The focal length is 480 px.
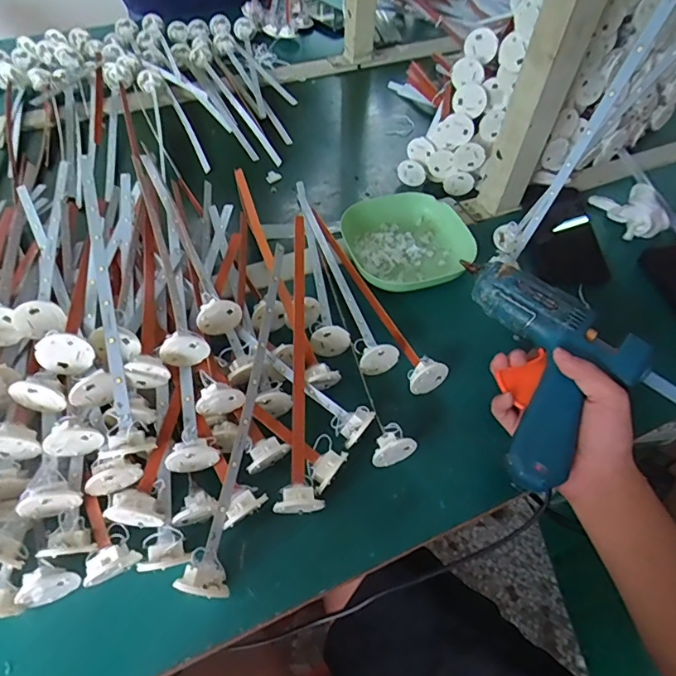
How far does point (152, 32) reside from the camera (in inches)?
34.84

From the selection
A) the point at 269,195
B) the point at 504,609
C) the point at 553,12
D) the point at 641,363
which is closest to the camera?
the point at 641,363

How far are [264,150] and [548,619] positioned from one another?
1087 millimetres

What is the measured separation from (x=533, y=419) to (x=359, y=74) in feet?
2.490

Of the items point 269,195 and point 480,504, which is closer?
point 480,504

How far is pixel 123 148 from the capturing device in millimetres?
680

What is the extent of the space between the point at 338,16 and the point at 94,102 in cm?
52.9

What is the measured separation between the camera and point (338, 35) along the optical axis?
3.127ft

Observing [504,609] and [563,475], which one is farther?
[504,609]

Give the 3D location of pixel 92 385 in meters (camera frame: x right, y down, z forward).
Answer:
(-0.186, 0.036, 0.361)

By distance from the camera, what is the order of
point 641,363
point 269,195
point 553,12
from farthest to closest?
1. point 269,195
2. point 553,12
3. point 641,363

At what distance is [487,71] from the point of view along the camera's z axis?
59.1 centimetres

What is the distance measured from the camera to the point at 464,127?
0.591 metres

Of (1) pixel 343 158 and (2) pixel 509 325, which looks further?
(1) pixel 343 158

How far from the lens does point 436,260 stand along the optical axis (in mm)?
563

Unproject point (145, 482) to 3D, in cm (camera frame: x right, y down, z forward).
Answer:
(-14.5, 10.9, 36.0)

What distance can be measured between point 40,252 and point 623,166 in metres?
0.760

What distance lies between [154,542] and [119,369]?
131 millimetres

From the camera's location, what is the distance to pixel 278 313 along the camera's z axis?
48.4cm

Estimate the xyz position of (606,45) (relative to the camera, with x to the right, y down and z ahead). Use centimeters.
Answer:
(32.6, -35.5, 57.9)

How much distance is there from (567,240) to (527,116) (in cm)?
35.0

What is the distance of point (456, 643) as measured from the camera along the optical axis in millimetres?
448

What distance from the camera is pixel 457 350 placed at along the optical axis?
50.6 cm
